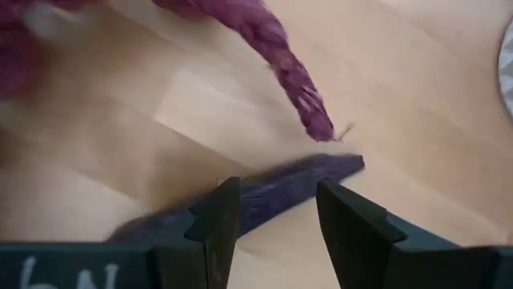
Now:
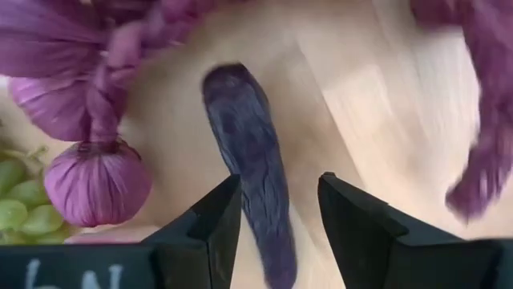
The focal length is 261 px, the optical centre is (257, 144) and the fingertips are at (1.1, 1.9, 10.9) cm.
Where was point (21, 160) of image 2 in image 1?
out of view
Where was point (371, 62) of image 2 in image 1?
[175, 69]
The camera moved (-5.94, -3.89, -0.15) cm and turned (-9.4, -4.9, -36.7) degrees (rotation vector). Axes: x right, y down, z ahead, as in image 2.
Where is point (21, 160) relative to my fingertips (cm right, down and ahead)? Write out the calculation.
Match in image 1: out of view, so can't triangulate
Estimated depth ≈ 16.3 cm
Right of the camera ≈ -14.9 cm
Down from the camera ≈ 1.0 cm
Offset = (right, down, depth) − fingertips = (-14.9, 1.0, 16.3) − (1.1, 1.9, 10.9) = (-16.0, -0.9, 5.4) cm
Between the fingers? no
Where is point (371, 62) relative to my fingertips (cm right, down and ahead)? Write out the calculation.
Match in image 1: (175, 69)
Lens distortion: small
With the camera's turn undone = (175, 69) rotated by (9.4, 4.9, 36.7) degrees = (270, -6)
Shift in x = 270 − 371 = -101 px
Pixels from centre = 270 − 257 = 13 px
Depth = (focal length × move right − pixels from centre × move ahead) / shift = (261 × (-5.94) − 13 × (-0.15)) / (-101) = (-1550.34 − (-1.95)) / (-101) = -1548.39 / (-101) = 15.3 cm
Right of the camera = (x − centre x) × depth / focal length = (371 − 257) × 15.3 / 261 = 6.7 cm
Down from the camera = (y − centre y) × depth / focal length = (62 − 144) × 15.3 / 261 = -4.8 cm
Offset = (right, down, depth) − fingertips = (6.7, -4.8, 15.3) − (1.1, 1.9, 10.9) = (5.6, -6.7, 4.4) cm
Between the fingers? no
